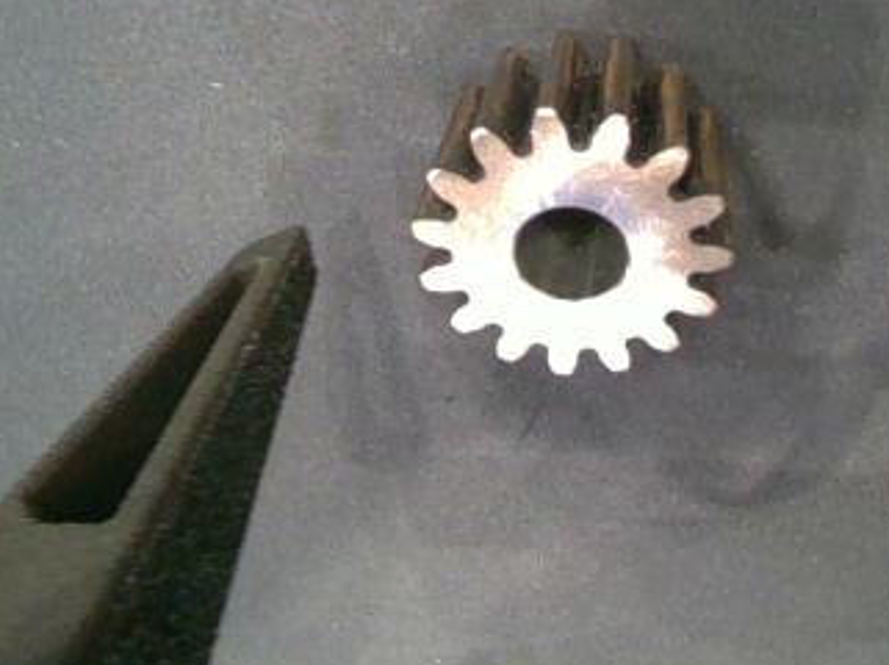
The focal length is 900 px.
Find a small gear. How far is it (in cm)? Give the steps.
Position in the image: (577, 228)
Endpoints: (413, 226), (718, 187)
Apparent size = √((718 − 413)² + (226 − 187)²) = 307 px
Actual size ≈ 3.9 cm
Depth = focal length × actual size / apparent size = 900 × 3.9 / 307 = 11.4 cm
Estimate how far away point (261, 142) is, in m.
0.14
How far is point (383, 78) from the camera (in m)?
0.13
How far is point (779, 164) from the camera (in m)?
0.13
